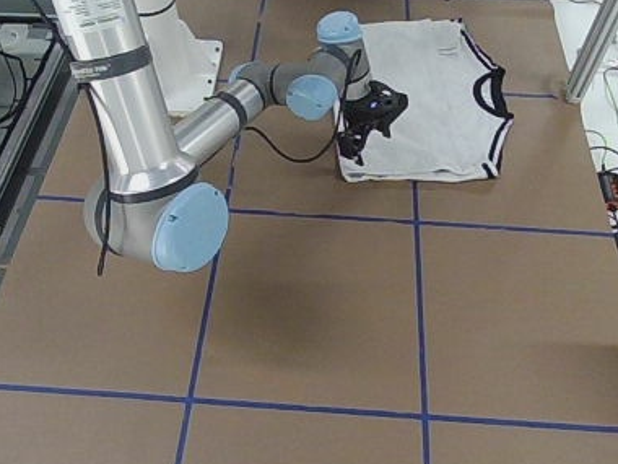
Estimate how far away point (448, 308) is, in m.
1.12
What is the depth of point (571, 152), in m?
1.35
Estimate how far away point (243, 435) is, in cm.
98.5
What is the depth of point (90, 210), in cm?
81.3
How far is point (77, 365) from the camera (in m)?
1.06
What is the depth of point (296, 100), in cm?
100.4
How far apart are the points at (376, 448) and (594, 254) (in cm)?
59.1
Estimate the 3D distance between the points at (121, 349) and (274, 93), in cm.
52.9
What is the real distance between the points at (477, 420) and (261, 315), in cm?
41.8
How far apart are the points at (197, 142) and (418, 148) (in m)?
0.56
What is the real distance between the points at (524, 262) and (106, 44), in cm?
87.8
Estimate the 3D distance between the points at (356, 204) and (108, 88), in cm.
68.1
